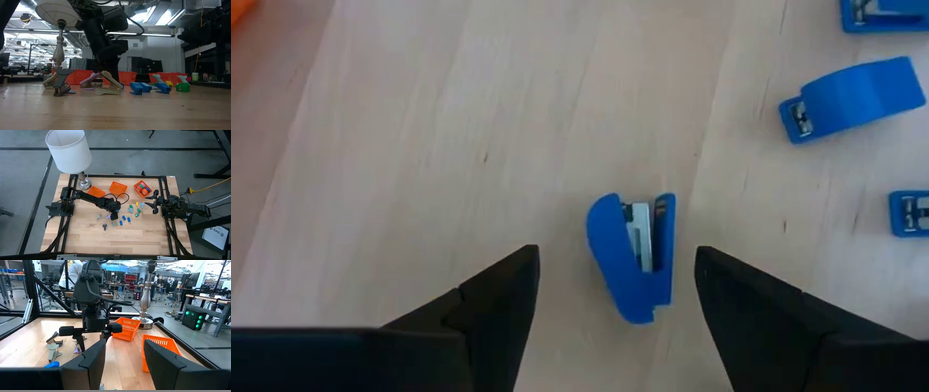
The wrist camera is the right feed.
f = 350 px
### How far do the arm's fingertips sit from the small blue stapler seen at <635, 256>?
approx. 0.8 centimeters

